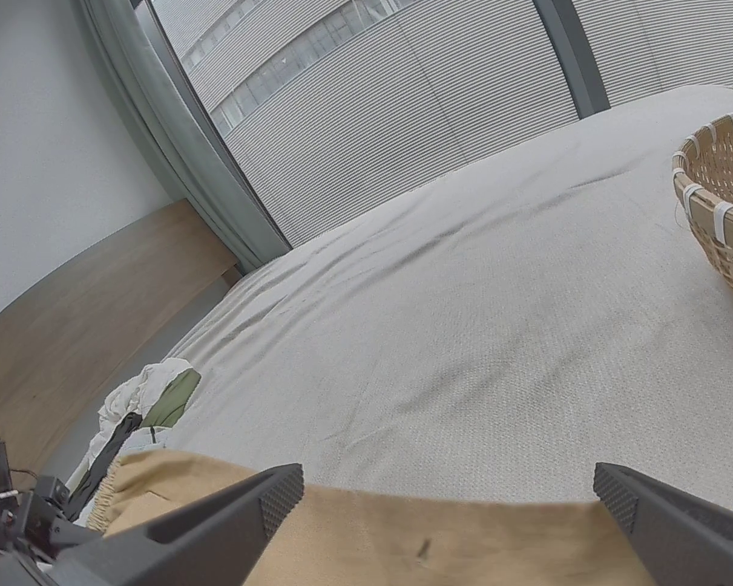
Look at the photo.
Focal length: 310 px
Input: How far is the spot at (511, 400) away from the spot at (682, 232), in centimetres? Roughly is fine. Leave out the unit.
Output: 20
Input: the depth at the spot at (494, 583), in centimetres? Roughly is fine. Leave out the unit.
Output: 8
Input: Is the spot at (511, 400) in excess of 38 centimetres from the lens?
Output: no
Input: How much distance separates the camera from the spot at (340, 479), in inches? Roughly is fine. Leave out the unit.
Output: 7
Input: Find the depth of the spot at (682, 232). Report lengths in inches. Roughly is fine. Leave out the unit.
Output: 6
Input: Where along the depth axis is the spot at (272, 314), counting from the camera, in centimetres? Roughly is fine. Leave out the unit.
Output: 62
